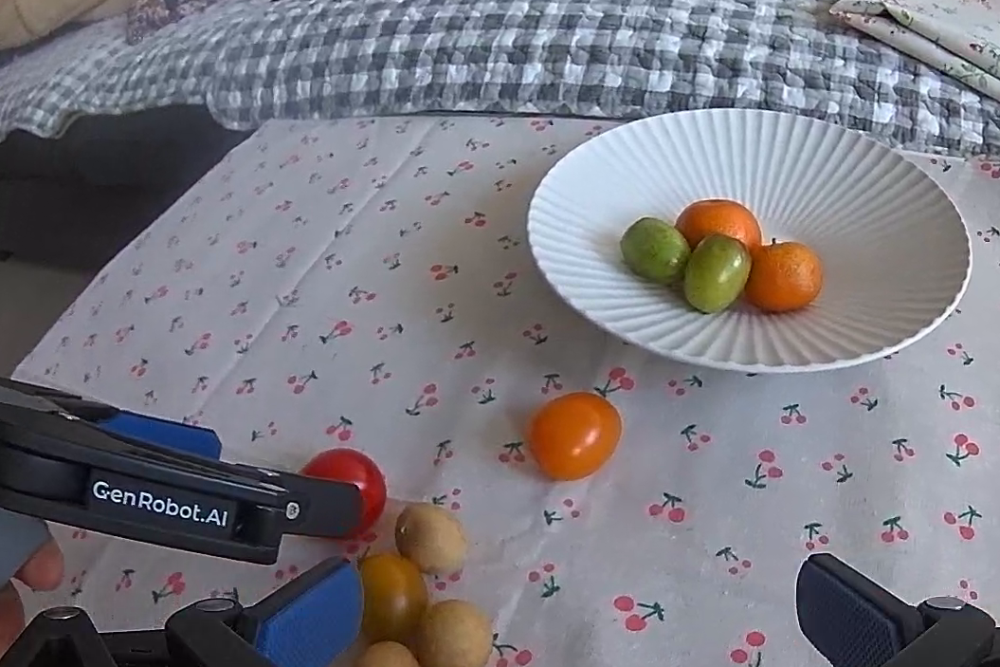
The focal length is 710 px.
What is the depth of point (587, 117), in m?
0.471
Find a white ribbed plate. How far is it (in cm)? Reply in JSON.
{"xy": [875, 194], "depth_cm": 34.5}
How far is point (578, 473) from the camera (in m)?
0.270
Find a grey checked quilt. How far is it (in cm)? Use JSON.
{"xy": [562, 13], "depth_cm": 48.4}
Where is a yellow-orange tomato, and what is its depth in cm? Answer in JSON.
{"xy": [393, 597], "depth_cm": 22.8}
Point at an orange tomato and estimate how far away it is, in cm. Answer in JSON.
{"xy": [573, 435], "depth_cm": 26.8}
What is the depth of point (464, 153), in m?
0.466
